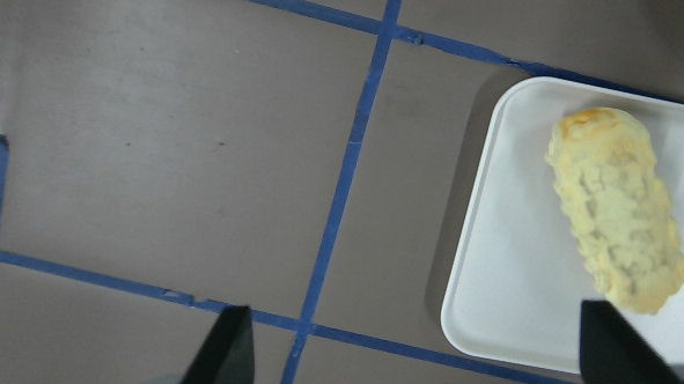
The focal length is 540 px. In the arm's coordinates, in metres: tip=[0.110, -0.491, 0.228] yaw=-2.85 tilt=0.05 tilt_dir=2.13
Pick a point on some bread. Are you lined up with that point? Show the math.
Bread: at (616, 201)
Going straight down, the gripper lands at: (385, 149)
Offset right in the image ≈ 0.150 m
Offset up in the image ≈ -0.032 m
Image right, in the arm's axes = (cos(yaw), sin(yaw)) = (cos(-2.85), sin(-2.85)) = (-0.958, -0.287)
Image up, in the arm's axes = (-sin(yaw), cos(yaw)) = (0.287, -0.958)
Move = offset right · image right + offset up · image up = 0.150 · (-0.958, -0.287) + (-0.032) · (0.287, -0.958) = (-0.153, -0.012) m
Goal = tip + move = (0.110, -0.491) + (-0.153, -0.012) = (-0.043, -0.503) m
Distance to move = √((-0.153)² + (-0.012)²) = 0.153 m
Lined up (within 0.02 m)? 0.153 ≥ 0.02, so no
